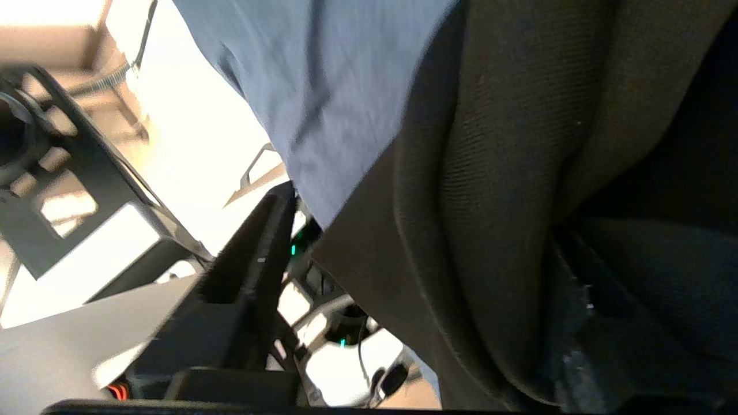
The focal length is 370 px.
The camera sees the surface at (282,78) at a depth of 25.9 centimeters.
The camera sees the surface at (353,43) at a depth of 22.7 centimeters.
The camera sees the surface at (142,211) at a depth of 39.6 centimeters.
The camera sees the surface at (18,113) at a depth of 38.4 centimeters.
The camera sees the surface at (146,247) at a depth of 39.5 centimeters.
